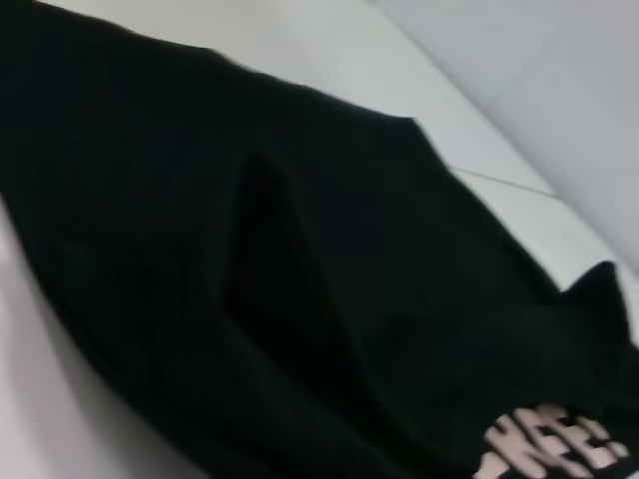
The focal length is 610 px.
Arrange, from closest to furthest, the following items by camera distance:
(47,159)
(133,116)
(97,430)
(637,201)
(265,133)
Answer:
1. (97,430)
2. (47,159)
3. (133,116)
4. (265,133)
5. (637,201)

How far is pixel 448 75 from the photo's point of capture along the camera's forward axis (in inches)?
44.65

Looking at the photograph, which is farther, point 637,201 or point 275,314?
point 637,201

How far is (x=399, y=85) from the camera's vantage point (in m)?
0.898

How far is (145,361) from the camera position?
252mm

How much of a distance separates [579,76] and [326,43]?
0.435 metres

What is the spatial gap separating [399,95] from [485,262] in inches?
15.31

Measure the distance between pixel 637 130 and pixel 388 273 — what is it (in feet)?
2.255

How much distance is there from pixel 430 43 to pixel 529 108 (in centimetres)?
24.0

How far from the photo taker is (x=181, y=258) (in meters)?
0.298

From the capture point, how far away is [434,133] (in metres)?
0.823

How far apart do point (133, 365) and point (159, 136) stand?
0.171 metres

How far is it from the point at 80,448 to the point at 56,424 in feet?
0.039

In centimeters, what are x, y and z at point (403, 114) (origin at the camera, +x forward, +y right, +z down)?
(79.7, 11.9, -16.9)

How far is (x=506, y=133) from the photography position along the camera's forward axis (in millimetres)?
1060

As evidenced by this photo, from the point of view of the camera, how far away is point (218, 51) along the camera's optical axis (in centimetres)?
55.5

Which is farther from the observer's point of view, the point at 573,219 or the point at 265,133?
the point at 573,219

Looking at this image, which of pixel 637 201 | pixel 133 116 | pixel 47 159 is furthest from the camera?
pixel 637 201

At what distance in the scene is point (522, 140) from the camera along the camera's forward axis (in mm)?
1039

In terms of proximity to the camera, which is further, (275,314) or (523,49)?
(523,49)

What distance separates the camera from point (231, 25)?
2.068 ft

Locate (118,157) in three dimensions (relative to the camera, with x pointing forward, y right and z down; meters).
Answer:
(0.338, -0.107, -0.048)

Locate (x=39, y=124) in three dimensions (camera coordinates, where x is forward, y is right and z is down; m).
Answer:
(0.326, -0.145, -0.063)
